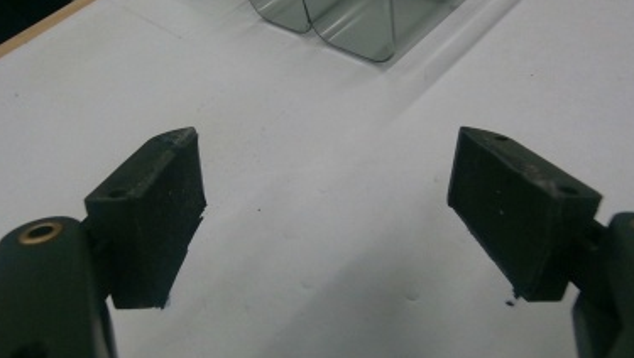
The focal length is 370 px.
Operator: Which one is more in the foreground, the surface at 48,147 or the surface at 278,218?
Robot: The surface at 278,218
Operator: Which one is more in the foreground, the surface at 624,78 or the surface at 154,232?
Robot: The surface at 154,232
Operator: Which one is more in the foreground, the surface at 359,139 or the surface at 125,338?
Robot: The surface at 125,338
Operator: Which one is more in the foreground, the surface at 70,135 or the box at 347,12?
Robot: The box at 347,12
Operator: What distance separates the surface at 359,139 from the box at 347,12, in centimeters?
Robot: 6.5 centimeters
